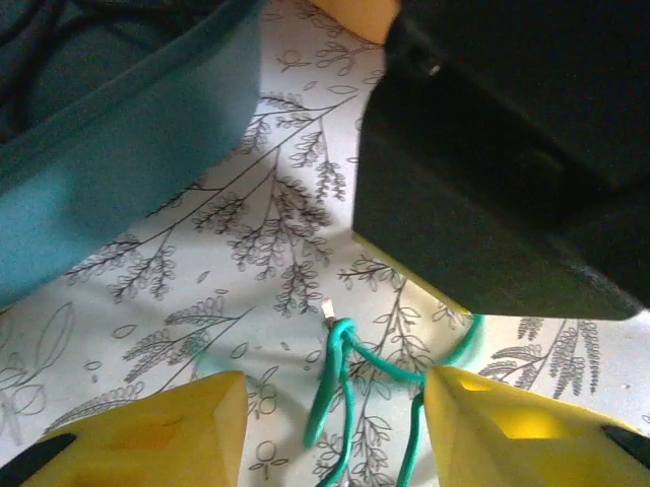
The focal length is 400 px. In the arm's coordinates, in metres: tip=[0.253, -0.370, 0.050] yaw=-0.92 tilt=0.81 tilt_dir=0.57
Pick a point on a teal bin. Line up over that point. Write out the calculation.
Teal bin: at (112, 156)
Where the gripper would land: (327, 389)
Error right in the picture: about -0.051 m
Error up in the picture: about 0.050 m
Picture right, in the arm's axes = (cos(yaw), sin(yaw)) = (cos(-0.92), sin(-0.92)) = (0.606, -0.796)
Picture up, in the arm's axes = (-sin(yaw), cos(yaw)) = (0.796, 0.606)
Move = error right * picture right + error up * picture up = -0.051 * (0.606, -0.796) + 0.050 * (0.796, 0.606) = (0.009, 0.071) m
Goal = tip + move = (0.253, -0.370) + (0.009, 0.071) = (0.262, -0.299) m
Length of the move = sqrt(0.009^2 + 0.071^2) = 0.072 m
Lined up to begin with (within 0.02 m)? 0.072 >= 0.02, so no
